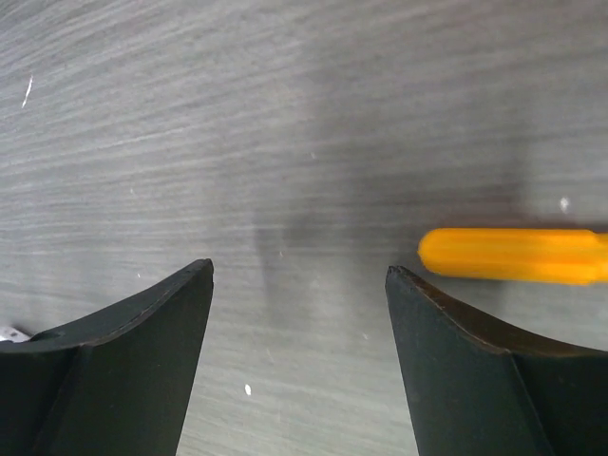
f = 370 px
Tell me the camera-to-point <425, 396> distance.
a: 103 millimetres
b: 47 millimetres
a
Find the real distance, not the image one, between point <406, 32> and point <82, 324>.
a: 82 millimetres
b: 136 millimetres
b
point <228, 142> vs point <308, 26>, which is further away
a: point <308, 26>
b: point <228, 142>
b
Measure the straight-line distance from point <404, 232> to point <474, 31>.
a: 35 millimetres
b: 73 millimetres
b
